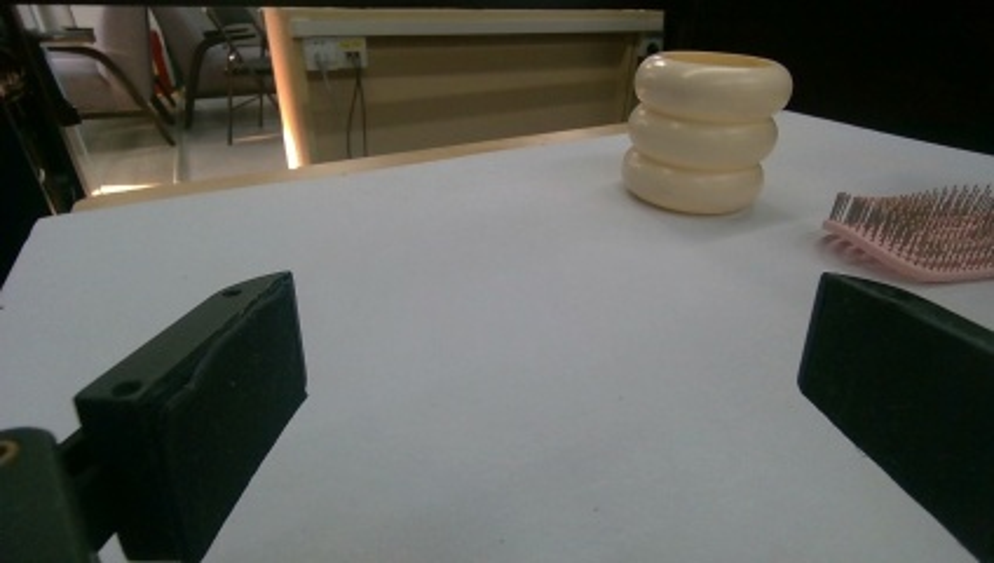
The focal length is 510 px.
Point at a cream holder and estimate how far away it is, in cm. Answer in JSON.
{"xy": [706, 132], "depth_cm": 33.2}
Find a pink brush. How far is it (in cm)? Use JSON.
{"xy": [915, 233], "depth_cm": 31.2}
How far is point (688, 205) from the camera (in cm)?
35.8
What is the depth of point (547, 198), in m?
0.387
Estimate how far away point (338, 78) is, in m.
1.458
